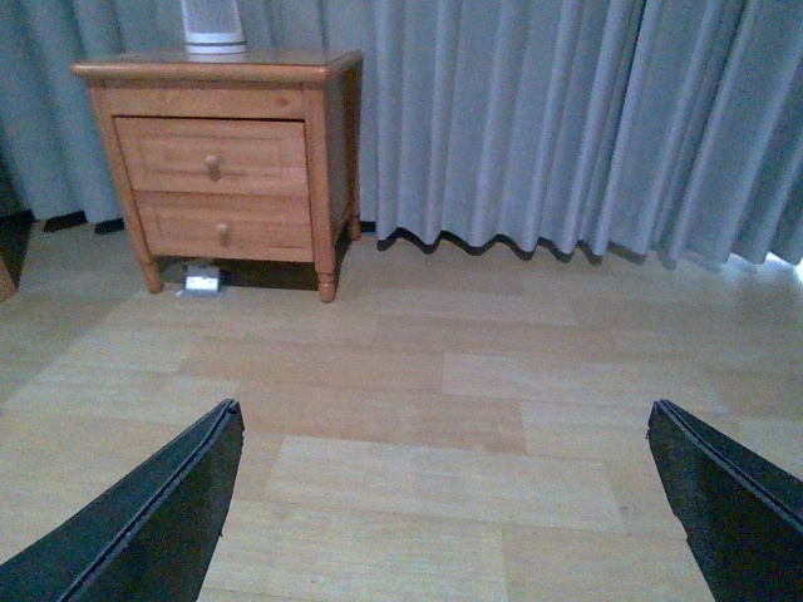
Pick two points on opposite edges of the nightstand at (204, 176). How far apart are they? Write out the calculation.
Real size ≈ 54.9 cm
Endpoints: (113, 176), (356, 176)
Apparent size = 356 - 113 = 243 px
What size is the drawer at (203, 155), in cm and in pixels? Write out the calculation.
Real size ≈ 36.4 cm
Endpoints: (123, 153), (305, 159)
Apparent size = √((305 - 123)² + (159 - 153)²) = 182 px
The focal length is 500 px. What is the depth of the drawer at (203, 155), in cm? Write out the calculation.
Distance from the camera = focal length · real size / apparent size = 500 · 36.4 / 182 = 100.0 cm
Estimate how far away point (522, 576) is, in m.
0.617
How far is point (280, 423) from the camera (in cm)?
84.9
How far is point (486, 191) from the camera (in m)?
1.270
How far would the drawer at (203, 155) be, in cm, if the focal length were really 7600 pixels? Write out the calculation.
Distance from the camera = focal length · real size / apparent size = 7600 · 36.4 / 182 = 1520.0 cm
